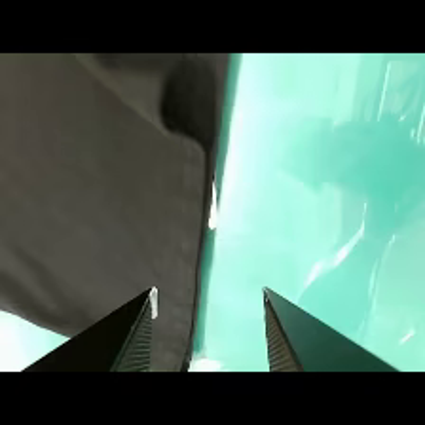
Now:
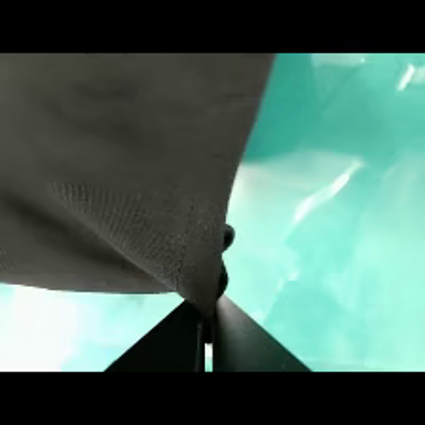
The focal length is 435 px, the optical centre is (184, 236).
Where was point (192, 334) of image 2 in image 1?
on the gripper
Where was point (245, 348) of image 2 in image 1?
on the gripper
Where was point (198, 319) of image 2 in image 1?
on the gripper
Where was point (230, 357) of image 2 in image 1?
on the gripper
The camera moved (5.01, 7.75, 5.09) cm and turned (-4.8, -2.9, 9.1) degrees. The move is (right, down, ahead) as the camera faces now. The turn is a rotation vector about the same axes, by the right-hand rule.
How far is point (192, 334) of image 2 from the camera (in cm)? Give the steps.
In image 1: it moves with the camera, so can't triangulate
Estimated depth ≈ 12.3 cm
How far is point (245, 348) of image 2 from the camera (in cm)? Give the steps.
In image 1: it moves with the camera, so can't triangulate
Estimated depth ≈ 11.6 cm
